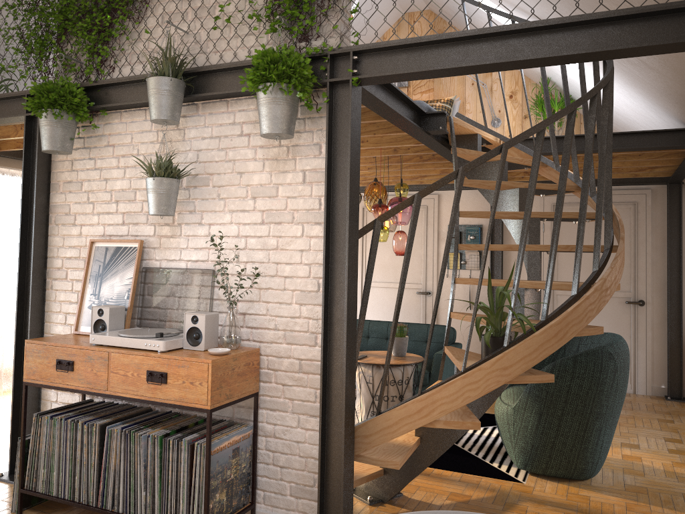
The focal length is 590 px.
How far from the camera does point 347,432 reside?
9.59 feet

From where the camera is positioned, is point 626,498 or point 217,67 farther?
point 626,498

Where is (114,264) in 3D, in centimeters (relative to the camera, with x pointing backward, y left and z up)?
(-359, 138, -20)

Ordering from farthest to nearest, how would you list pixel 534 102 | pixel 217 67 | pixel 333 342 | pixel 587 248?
pixel 534 102 > pixel 587 248 > pixel 217 67 > pixel 333 342

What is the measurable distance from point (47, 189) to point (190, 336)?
165 centimetres

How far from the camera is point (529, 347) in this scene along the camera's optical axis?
2.97 m

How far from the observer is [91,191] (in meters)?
3.78

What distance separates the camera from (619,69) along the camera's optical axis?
447 cm

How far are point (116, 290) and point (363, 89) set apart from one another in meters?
1.87

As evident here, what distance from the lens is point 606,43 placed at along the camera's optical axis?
8.35 ft

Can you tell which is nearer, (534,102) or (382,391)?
(382,391)

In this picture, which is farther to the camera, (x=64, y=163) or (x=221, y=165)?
(x=64, y=163)

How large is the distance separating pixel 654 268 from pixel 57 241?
6.06 meters

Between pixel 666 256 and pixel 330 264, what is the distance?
5.14 meters

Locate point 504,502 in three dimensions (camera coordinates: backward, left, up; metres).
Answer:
(-3.59, -0.98, -1.64)

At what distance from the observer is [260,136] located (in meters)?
3.28

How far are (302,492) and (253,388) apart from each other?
1.94 ft

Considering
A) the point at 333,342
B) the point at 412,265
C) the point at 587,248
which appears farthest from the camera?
the point at 412,265

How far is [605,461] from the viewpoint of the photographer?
4.36 m

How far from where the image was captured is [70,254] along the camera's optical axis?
3.82 m

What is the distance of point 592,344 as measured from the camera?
4390mm

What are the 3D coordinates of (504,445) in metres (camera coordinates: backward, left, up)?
(-4.27, -1.16, -1.54)

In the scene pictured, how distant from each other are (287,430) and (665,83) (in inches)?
132
